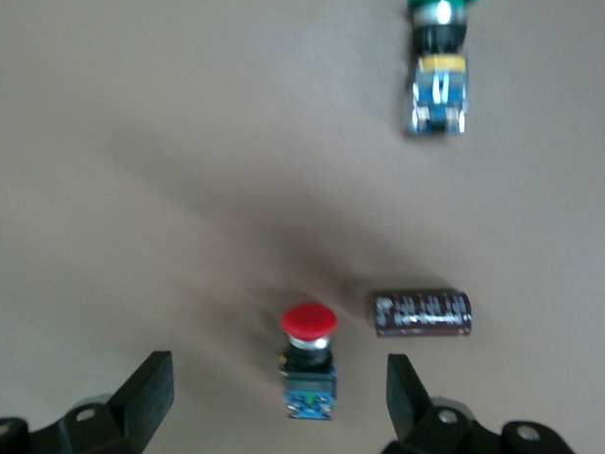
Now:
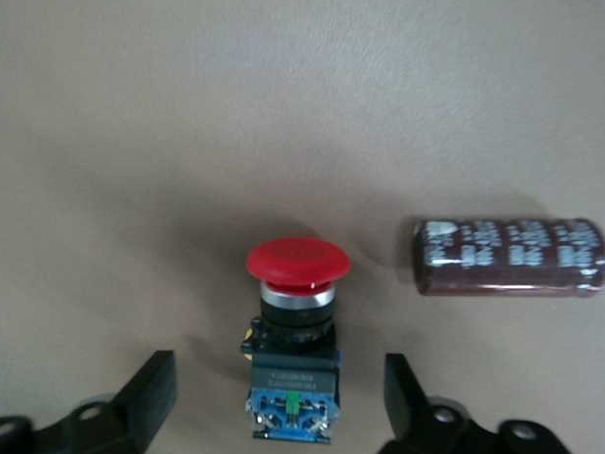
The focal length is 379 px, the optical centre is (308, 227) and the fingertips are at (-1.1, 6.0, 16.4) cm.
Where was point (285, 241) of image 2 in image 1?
[301, 308]
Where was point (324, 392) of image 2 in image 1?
[327, 392]
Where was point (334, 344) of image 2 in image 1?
[331, 365]
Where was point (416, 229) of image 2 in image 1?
[372, 300]
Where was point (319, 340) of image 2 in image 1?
[322, 363]
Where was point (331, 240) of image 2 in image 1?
[327, 304]
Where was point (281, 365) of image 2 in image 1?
[302, 377]
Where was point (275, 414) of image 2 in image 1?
[299, 404]
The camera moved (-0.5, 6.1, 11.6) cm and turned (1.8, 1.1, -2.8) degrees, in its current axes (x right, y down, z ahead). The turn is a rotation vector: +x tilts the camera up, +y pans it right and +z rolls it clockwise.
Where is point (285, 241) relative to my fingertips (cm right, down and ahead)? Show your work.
Match in image 1: (301, 308)
Lens distortion: small
Without the rotation = (301, 308) rotated by (-1.8, -1.1, 2.8) degrees = (289, 320)
Disparity in y = 320 - 241 = 79 px
Pixels from centre = 320 - 227 = 93 px
Depth = (focal length × move down - pixels from centre × move ahead) / disparity = (379 × 6.1 - 93 × 11.6) / 79 = (2311.9 - 1078.8) / 79 = 1233.1 / 79 = 15.6 cm
Right of the camera = (x - centre x) × depth / focal length = (285 - 308) × 15.6 / 379 = -0.9 cm
Down from the camera = (y - centre y) × depth / focal length = (241 - 227) × 15.6 / 379 = 0.6 cm
Offset = (right, down, depth) - fingertips = (-0.9, 0.6, 15.6) - (-1.1, 6.0, 16.4) = (0.2, -5.4, -0.8) cm
Would closing now pinch that exact spot? no
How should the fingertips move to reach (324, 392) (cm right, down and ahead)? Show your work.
Match in image 1: (327, 392)
Lens distortion: small
Without the rotation = (327, 392) rotated by (-1.8, -1.1, 2.8) degrees = (311, 407)
Disparity in y = 407 - 392 = 15 px
Pixels from centre = 407 - 227 = 180 px
Depth = (focal length × move down - pixels from centre × move ahead) / disparity = (379 × 6.1 - 180 × 11.6) / 15 = (2311.9 - 2088) / 15 = 223.9 / 15 = 14.9 cm
Right of the camera = (x - centre x) × depth / focal length = (324 - 308) × 14.9 / 379 = 0.6 cm
Down from the camera = (y - centre y) × depth / focal length = (392 - 227) × 14.9 / 379 = 6.5 cm
Offset = (right, down, depth) - fingertips = (0.6, 6.5, 14.9) - (-1.1, 6.0, 16.4) = (1.7, 0.5, -1.5) cm
Would closing now pinch that exact spot? yes
